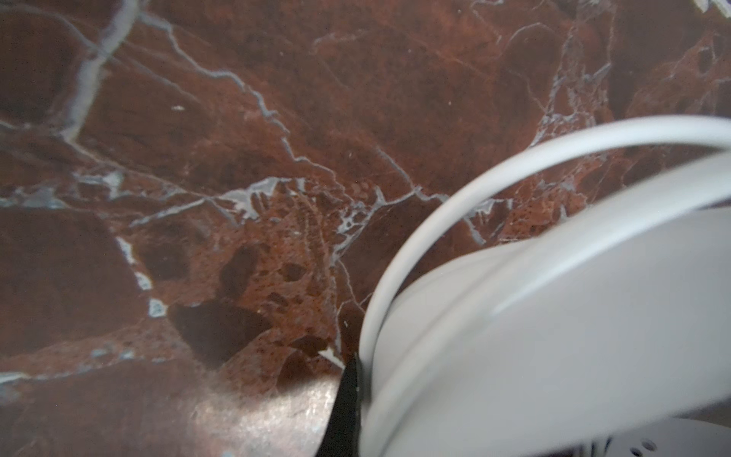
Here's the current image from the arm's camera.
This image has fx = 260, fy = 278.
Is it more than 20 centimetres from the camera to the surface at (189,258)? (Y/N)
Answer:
N
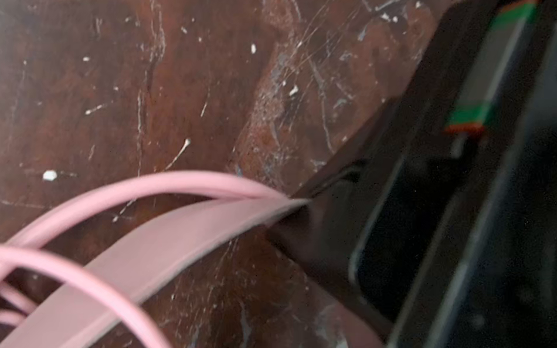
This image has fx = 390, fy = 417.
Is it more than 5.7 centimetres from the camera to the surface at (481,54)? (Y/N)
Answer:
Y
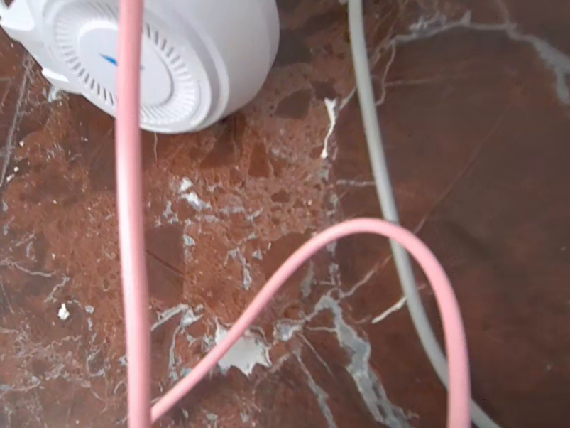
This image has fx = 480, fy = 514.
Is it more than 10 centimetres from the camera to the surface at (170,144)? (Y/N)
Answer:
Y
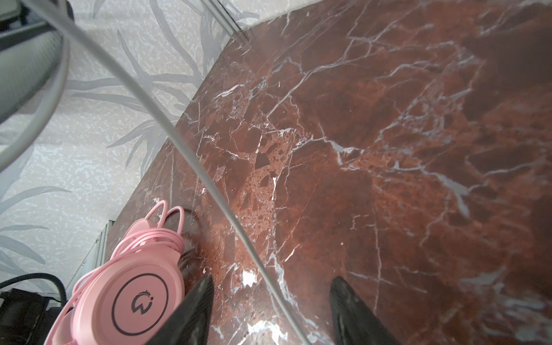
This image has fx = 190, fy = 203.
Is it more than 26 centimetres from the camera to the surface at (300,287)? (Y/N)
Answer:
N
